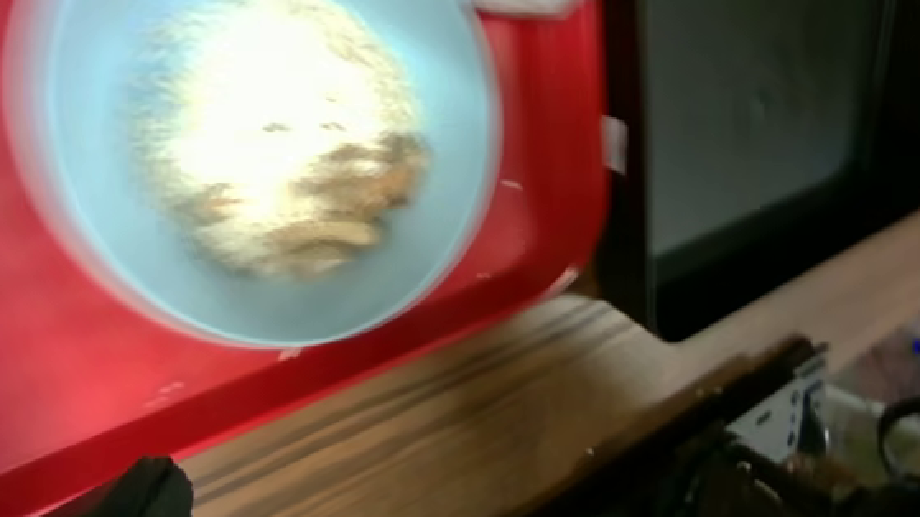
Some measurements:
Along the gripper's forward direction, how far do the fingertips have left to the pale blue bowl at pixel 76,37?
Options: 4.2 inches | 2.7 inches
2.7 inches
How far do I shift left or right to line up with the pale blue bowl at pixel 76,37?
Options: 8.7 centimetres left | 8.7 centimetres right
8.7 centimetres left
